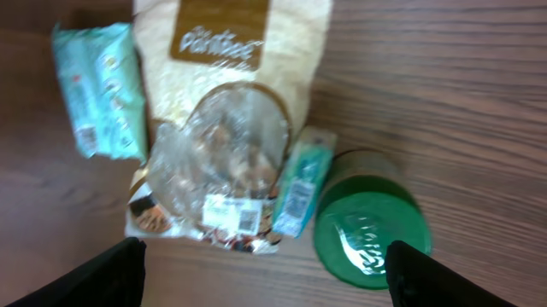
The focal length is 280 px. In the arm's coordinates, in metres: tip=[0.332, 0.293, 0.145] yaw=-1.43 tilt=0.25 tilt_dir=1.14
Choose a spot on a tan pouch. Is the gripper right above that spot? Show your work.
Tan pouch: pixel (232, 43)
Spot straight below the gripper: (302, 161)
Error right in the image ≈ -0.057 m
Error up in the image ≈ 0.079 m
Image right, in the arm's axes = (cos(yaw), sin(yaw)) = (cos(-1.43), sin(-1.43)) = (0.140, -0.990)
Image up, in the arm's axes = (-sin(yaw), cos(yaw)) = (0.990, 0.140)
Move = error right × image right + error up × image up = -0.057 × (0.140, -0.990) + 0.079 × (0.990, 0.140) = (0.070, 0.067) m
New position = tip + move = (0.332, 0.293) + (0.070, 0.067) = (0.402, 0.360) m
Distance to move = √(0.070² + 0.067²) = 0.097 m
Lined up (within 0.02 m)? 0.097 ≥ 0.02, so no
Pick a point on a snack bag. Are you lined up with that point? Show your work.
Snack bag: pixel (224, 174)
Spot straight below the gripper: (302, 161)
Error right in the image ≈ -0.067 m
Error up in the image ≈ -0.025 m
Image right, in the arm's axes = (cos(yaw), sin(yaw)) = (cos(-1.43), sin(-1.43)) = (0.140, -0.990)
Image up, in the arm's axes = (-sin(yaw), cos(yaw)) = (0.990, 0.140)
Move = error right × image right + error up × image up = -0.067 × (0.140, -0.990) + (-0.025) × (0.990, 0.140) = (-0.034, 0.063) m
New position = tip + move = (0.332, 0.293) + (-0.034, 0.063) = (0.298, 0.356) m
Distance to move = √((-0.034)² + 0.063²) = 0.072 m
Lined up (within 0.02 m)? 0.072 ≥ 0.02, so no
